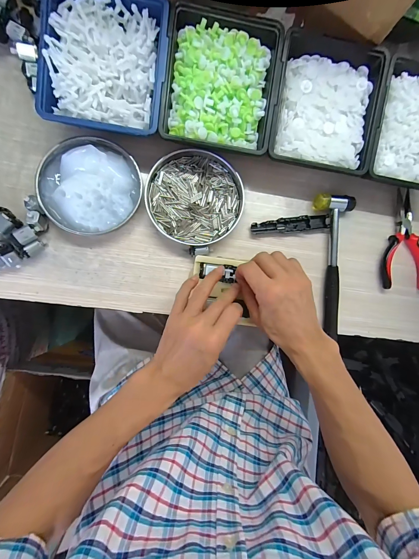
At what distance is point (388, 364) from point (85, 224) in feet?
2.262

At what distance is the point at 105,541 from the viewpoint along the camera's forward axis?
0.216 metres

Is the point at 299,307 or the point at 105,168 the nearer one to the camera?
the point at 299,307

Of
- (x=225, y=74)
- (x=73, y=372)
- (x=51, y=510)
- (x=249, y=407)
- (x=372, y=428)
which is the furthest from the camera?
(x=73, y=372)

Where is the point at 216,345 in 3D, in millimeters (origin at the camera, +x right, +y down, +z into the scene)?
(8, 75, 293)

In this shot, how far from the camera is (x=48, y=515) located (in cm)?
25.6

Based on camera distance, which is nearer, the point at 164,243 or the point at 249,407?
the point at 164,243

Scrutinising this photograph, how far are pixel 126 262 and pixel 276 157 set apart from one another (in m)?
0.250

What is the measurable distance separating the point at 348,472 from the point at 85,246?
1.407 feet

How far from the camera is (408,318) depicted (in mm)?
429

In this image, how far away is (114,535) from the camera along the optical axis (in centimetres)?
22.4

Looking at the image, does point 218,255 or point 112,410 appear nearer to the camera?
point 112,410

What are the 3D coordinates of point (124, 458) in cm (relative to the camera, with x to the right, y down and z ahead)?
(-11.8, 24.8, 36.1)

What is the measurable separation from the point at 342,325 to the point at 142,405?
0.997 feet

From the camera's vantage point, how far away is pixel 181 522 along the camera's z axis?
0.819 feet

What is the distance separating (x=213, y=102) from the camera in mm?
340

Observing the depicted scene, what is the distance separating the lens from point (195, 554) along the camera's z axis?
0.206 meters

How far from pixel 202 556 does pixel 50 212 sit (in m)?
0.398

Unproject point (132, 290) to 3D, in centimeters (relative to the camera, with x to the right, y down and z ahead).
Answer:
(-10.8, 1.6, 36.8)

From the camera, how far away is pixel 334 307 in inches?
15.62

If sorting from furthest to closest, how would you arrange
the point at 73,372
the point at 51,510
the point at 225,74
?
the point at 73,372, the point at 225,74, the point at 51,510

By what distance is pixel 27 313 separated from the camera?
2.268ft

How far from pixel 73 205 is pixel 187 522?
37.7 cm
